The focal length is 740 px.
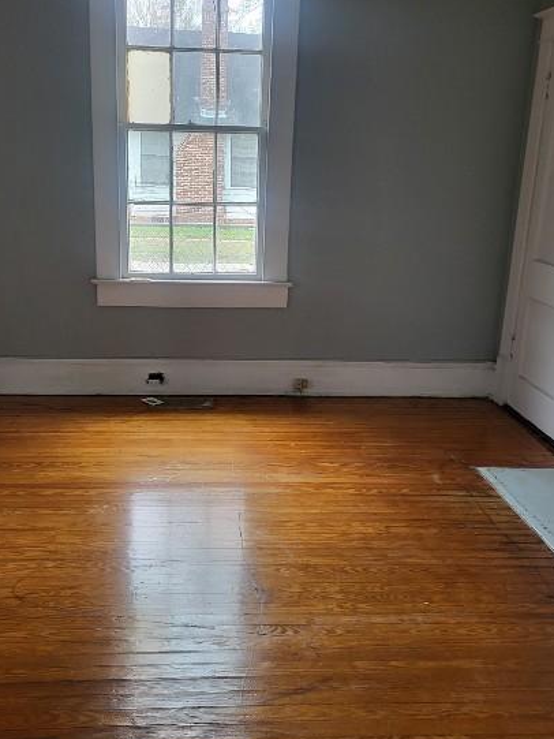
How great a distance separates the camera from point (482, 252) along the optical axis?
453cm

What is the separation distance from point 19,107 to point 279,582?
2934mm

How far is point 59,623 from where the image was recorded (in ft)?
7.55

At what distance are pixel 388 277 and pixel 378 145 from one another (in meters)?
0.76

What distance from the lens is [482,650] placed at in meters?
2.31

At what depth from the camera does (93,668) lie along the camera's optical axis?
2103 millimetres

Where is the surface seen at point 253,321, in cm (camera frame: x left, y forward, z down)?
(15, 448, -29)

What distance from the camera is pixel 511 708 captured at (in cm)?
207

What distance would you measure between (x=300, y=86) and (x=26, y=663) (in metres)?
3.26

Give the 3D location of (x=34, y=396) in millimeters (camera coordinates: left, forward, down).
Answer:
(1454, 4390, 164)

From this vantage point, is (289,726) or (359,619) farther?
(359,619)

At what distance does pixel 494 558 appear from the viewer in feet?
9.39

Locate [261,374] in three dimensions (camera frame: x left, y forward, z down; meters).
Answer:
(0.10, 4.58, 0.03)

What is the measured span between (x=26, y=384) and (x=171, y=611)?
2418mm

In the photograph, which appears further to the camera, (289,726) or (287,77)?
(287,77)

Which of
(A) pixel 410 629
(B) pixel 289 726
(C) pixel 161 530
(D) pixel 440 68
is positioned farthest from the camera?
(D) pixel 440 68

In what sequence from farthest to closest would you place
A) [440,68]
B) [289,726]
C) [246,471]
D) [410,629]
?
[440,68] → [246,471] → [410,629] → [289,726]

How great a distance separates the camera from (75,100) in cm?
402

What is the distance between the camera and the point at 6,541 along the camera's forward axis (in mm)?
2763

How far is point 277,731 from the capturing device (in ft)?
6.31

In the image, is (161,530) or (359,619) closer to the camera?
(359,619)

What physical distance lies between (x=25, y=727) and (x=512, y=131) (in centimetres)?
392

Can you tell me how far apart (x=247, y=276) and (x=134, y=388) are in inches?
38.1
